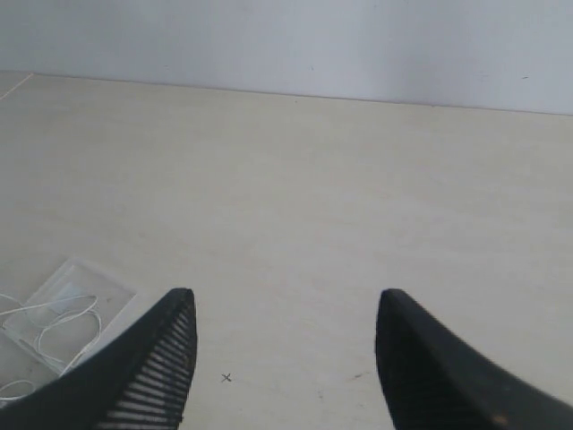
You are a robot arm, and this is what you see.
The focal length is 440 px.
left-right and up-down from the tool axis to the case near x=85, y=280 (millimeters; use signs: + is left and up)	+215, -183
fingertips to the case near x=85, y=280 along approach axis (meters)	0.33
